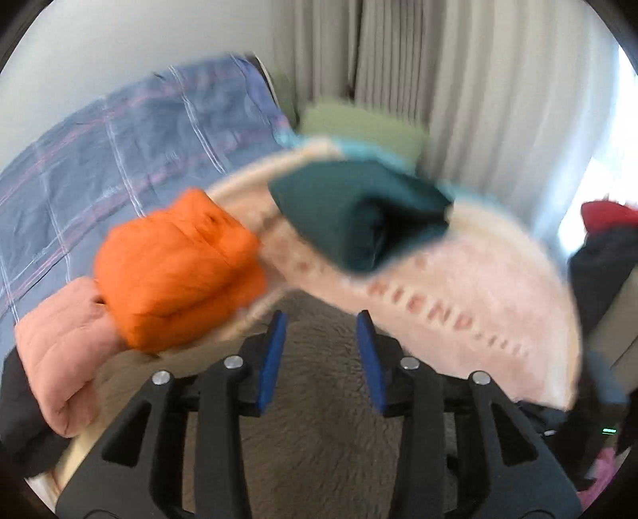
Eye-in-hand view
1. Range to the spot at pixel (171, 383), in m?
~0.061 metres
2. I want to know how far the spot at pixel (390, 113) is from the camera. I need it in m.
~0.886 metres
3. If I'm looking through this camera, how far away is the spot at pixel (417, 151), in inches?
~30.4 inches
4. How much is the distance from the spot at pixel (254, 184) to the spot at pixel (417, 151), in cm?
~59.4 centimetres
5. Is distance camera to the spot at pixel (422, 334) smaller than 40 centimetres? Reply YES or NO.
YES
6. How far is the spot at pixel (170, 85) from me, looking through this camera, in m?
~0.622 metres
